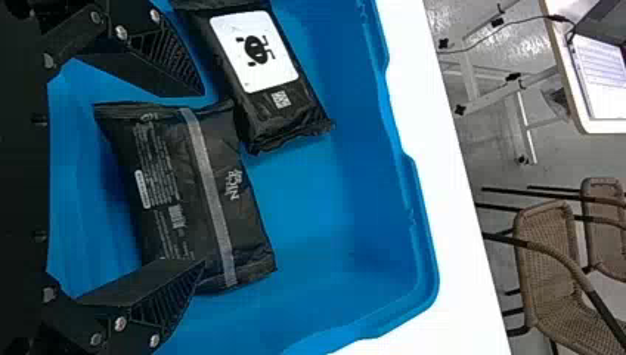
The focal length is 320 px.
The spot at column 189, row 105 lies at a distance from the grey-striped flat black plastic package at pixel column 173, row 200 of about 86mm.
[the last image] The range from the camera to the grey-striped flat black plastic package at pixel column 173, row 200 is 208mm.
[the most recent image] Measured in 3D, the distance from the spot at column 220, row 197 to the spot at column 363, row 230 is 138mm.
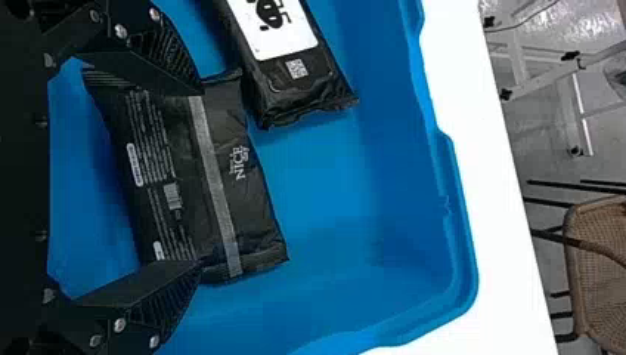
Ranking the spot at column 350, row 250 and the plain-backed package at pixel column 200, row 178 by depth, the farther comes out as the spot at column 350, row 250.
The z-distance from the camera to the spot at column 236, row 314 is 211mm.
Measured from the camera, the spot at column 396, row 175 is 254mm away.
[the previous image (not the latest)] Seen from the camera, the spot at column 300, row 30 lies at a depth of 328mm.
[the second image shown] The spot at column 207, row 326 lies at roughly 199mm from the camera.
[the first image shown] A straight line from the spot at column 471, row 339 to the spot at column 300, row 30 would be 404mm long.
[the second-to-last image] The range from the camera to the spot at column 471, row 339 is 382mm.
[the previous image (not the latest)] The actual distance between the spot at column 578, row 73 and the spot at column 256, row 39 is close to 940mm.
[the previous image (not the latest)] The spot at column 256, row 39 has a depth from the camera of 268mm.
